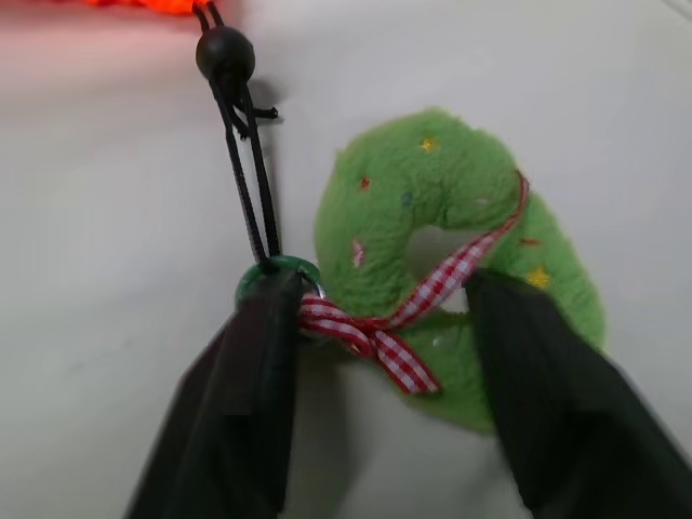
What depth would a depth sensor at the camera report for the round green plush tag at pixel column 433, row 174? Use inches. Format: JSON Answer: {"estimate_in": 3.7}
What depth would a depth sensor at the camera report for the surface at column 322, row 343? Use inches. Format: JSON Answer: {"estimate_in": 3.6}
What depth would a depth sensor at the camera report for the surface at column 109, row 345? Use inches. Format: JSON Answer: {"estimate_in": 3.7}
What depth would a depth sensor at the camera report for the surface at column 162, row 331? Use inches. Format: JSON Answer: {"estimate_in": 3.8}
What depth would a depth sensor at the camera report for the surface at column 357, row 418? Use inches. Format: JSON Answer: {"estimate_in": 3.5}
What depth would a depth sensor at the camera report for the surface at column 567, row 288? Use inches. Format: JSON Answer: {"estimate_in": 3.8}
